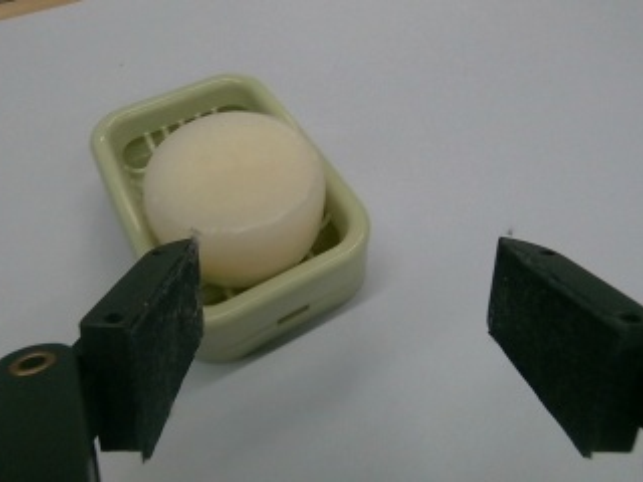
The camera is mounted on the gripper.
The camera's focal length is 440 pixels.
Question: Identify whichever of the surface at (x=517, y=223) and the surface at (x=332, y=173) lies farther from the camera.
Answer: The surface at (x=517, y=223)

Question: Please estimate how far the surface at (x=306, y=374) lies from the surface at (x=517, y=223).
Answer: 121 mm

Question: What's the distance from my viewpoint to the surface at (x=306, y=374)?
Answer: 164 mm

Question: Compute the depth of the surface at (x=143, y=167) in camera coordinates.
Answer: 196 mm

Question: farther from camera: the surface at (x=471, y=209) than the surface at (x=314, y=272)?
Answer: Yes

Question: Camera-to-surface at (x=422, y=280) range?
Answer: 189 mm

